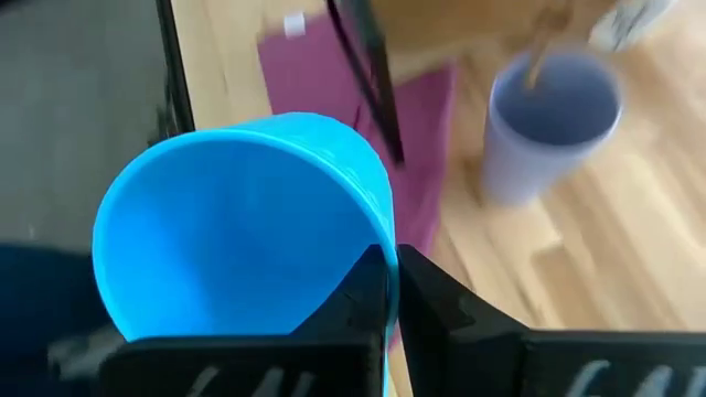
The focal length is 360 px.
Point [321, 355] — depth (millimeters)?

35

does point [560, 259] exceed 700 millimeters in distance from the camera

no

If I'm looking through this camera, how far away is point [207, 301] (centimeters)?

12.9

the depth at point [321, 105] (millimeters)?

410

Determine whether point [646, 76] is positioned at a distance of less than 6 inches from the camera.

no

